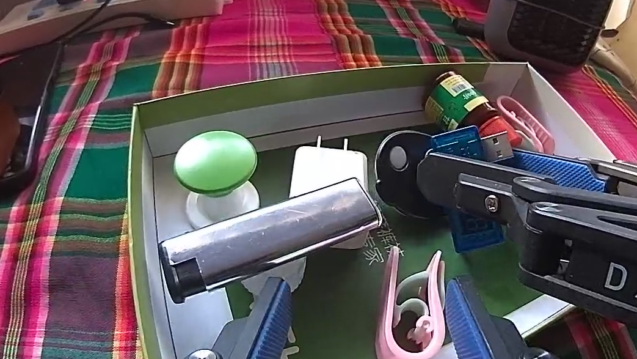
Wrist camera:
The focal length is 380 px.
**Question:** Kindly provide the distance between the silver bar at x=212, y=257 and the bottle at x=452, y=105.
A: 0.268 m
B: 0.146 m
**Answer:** B

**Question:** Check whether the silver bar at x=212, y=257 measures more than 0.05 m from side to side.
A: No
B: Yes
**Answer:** A

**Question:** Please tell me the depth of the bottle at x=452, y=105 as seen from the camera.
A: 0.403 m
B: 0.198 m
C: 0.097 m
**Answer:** B

